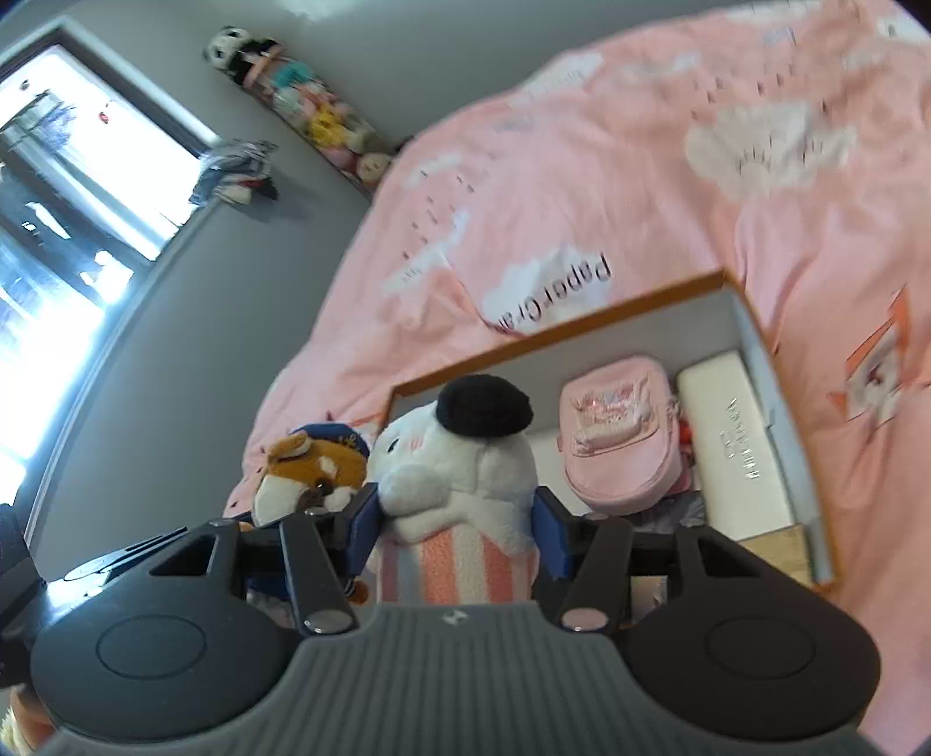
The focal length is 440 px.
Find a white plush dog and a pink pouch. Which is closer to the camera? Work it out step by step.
White plush dog: at (454, 471), depth: about 13.0 cm
Pink pouch: at (618, 418), depth: about 29.0 cm
Depths: 13.0 < 29.0
Closer to the camera: white plush dog
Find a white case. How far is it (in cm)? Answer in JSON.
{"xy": [738, 468], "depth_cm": 24.6}
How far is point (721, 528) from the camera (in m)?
0.235
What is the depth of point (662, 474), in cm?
25.1
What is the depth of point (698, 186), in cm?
36.4
